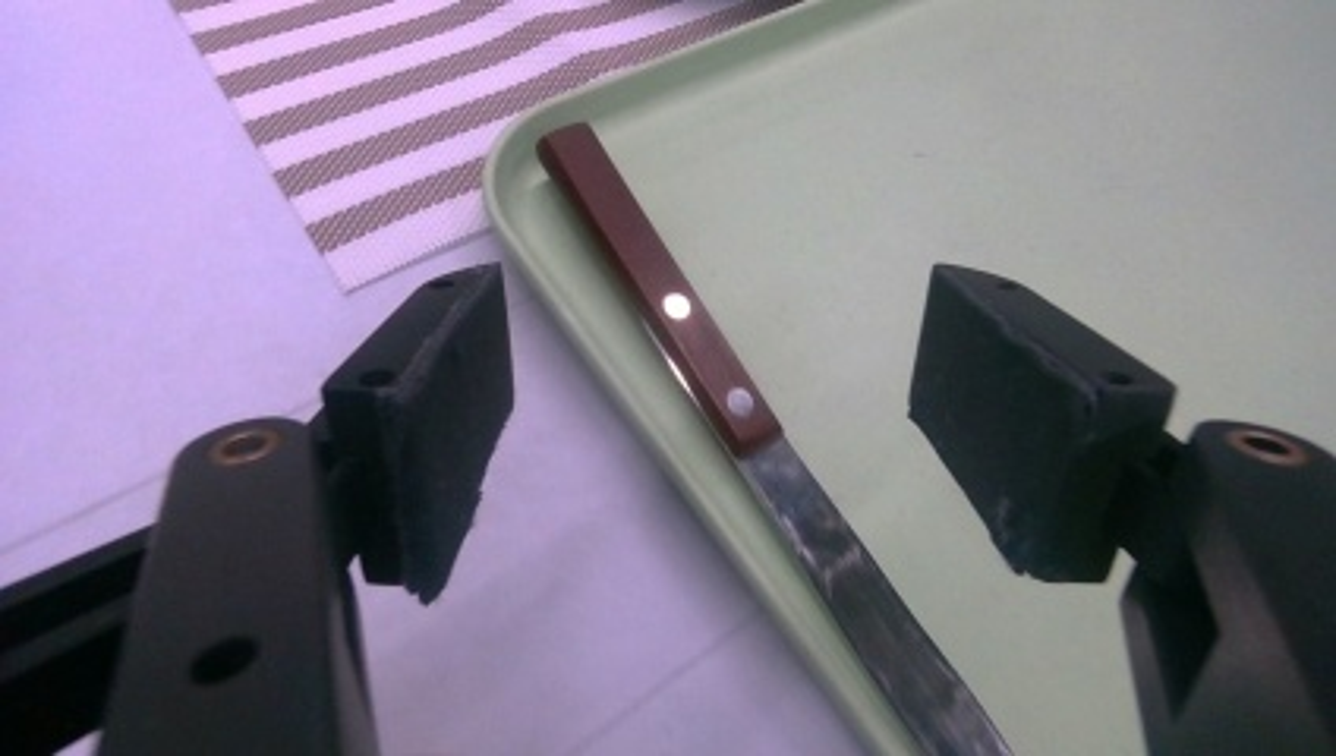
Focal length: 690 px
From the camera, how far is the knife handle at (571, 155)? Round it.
18 cm
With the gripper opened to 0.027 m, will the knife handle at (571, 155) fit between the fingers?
yes
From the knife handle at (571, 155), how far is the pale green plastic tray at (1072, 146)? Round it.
15 cm
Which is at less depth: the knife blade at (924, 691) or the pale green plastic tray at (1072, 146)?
the knife blade
